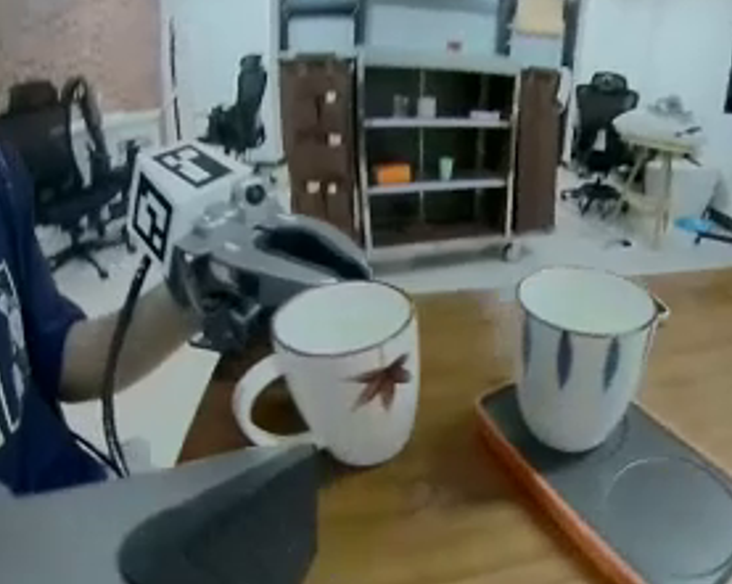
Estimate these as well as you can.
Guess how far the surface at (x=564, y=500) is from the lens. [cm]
17.7cm
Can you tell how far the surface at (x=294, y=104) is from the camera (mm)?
1732mm
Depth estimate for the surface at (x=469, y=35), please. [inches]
155.2in
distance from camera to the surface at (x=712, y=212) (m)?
2.493m
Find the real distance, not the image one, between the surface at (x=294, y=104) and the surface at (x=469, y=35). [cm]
331.5cm
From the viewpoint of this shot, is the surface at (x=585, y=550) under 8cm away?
no
